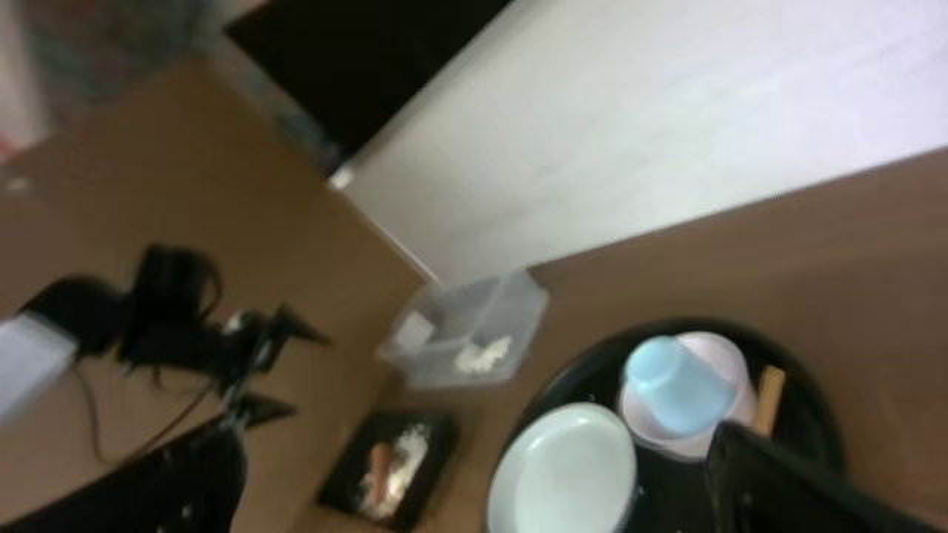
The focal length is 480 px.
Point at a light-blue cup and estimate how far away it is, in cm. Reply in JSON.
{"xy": [686, 394], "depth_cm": 40.6}
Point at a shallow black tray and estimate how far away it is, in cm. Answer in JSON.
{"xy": [673, 502], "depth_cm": 41.4}
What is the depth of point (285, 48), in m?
0.821
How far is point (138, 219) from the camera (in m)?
0.858
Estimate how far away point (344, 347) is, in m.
1.026
